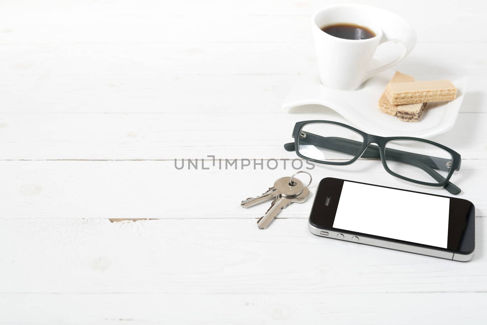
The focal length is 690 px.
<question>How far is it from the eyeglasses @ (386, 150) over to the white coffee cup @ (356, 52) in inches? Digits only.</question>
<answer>3.5</answer>
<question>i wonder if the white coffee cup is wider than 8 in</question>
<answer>No.</answer>
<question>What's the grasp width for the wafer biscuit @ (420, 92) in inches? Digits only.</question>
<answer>0.7</answer>
